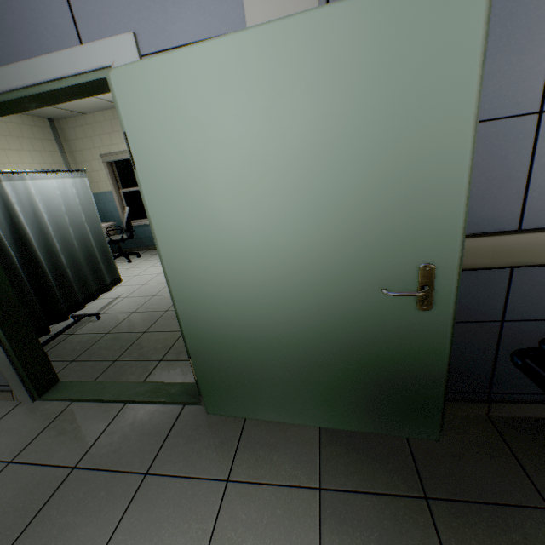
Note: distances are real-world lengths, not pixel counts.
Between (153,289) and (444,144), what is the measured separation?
437 centimetres

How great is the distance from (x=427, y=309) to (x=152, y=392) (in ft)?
6.80

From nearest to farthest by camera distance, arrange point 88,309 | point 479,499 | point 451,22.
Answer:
point 451,22
point 479,499
point 88,309

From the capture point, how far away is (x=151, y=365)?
2.55m

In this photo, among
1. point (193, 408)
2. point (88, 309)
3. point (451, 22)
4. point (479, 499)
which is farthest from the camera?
point (88, 309)

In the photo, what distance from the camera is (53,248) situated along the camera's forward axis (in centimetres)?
324

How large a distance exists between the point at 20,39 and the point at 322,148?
5.10 feet

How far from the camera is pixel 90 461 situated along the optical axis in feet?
5.61

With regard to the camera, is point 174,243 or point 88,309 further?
point 88,309

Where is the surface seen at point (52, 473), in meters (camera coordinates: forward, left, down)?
(1.67, 1.35, 1.23)

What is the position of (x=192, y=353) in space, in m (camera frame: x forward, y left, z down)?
(1.72, 0.50, 0.51)

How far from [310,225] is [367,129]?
16.9 inches

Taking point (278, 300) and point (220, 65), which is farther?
point (278, 300)

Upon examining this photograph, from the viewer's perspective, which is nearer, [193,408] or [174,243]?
[174,243]

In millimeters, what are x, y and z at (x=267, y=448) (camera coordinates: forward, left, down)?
(1638, 28, 1057)

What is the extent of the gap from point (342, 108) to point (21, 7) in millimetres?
1559

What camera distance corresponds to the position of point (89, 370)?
261 cm

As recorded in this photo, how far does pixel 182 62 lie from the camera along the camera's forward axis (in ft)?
3.66

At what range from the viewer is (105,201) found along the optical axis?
700cm

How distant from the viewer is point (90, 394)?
7.37 ft

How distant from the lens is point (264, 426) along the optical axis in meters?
1.78

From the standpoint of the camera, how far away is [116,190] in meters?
6.86

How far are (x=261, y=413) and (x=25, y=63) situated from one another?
2.27 m
